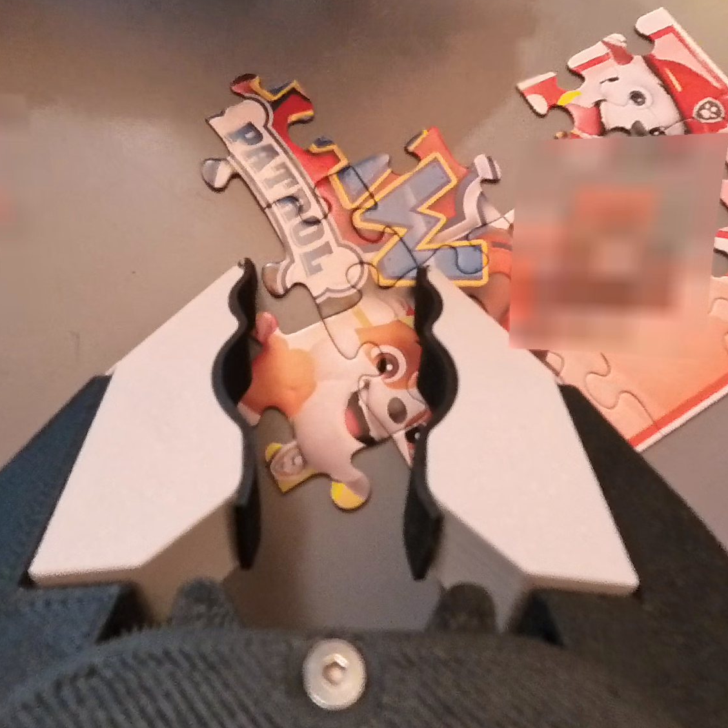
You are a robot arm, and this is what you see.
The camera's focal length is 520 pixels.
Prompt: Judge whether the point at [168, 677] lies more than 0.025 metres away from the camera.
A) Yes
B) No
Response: A

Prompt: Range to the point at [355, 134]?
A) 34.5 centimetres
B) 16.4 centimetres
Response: B

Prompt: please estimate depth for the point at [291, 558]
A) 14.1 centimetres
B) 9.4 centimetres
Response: A

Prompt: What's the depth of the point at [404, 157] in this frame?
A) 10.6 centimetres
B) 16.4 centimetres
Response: B

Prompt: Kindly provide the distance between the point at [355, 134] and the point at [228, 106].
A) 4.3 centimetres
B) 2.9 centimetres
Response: A

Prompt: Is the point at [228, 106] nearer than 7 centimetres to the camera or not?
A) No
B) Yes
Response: A

